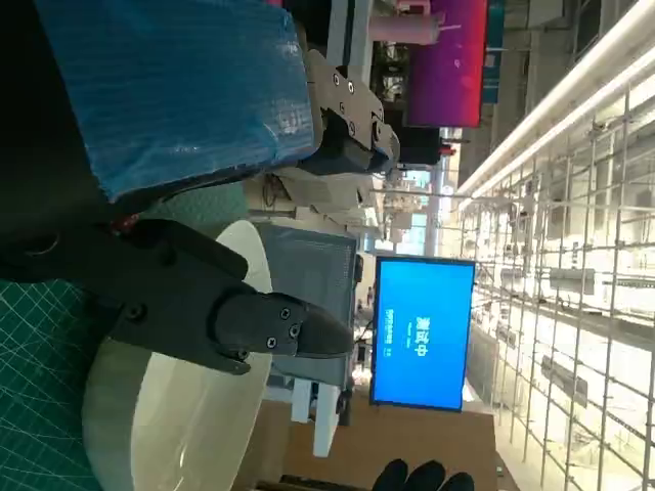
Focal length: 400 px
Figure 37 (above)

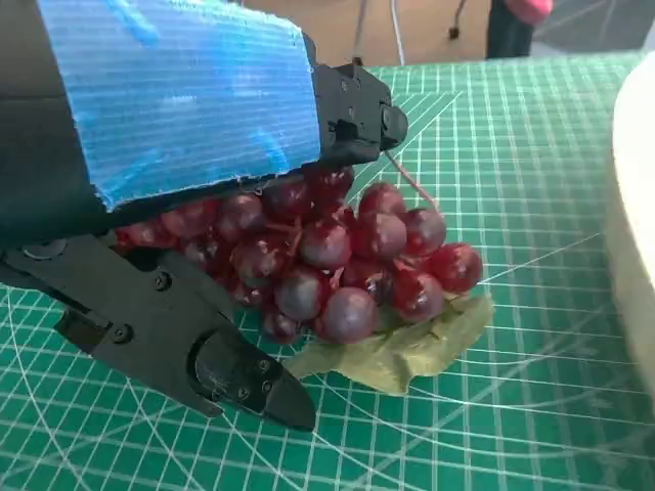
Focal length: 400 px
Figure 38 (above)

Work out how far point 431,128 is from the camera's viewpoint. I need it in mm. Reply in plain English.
The range from the camera to point 431,128 is 239 mm.
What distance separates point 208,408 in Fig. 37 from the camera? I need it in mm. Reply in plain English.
Measured from the camera, point 208,408 in Fig. 37 is 410 mm away.
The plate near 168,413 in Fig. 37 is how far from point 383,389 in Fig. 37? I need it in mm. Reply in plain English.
The distance of point 383,389 in Fig. 37 from the plate near 168,413 in Fig. 37 is about 1385 mm.
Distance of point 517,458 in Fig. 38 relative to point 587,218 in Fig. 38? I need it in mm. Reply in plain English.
As the crow flies, point 587,218 in Fig. 38 to point 517,458 in Fig. 38 is 110 mm.
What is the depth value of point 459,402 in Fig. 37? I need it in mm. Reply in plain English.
Relative to the camera, point 459,402 in Fig. 37 sits at a depth of 1553 mm.
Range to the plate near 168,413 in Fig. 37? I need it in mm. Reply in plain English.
Looking through the camera, the plate near 168,413 in Fig. 37 is about 342 mm away.
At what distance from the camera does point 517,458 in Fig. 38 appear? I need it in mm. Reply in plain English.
The depth of point 517,458 in Fig. 38 is 114 mm.
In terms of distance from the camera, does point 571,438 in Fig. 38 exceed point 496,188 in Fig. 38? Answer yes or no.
no
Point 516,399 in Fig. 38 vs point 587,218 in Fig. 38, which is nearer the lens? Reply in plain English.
Comparing point 516,399 in Fig. 38 and point 587,218 in Fig. 38, the smaller distance from the camera belongs to point 516,399 in Fig. 38.
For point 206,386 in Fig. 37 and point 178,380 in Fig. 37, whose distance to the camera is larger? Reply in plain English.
As for point 206,386 in Fig. 37 and point 178,380 in Fig. 37, the farther away is point 206,386 in Fig. 37.
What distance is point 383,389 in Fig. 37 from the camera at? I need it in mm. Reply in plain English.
Relative to the camera, point 383,389 in Fig. 37 sits at a depth of 1610 mm.
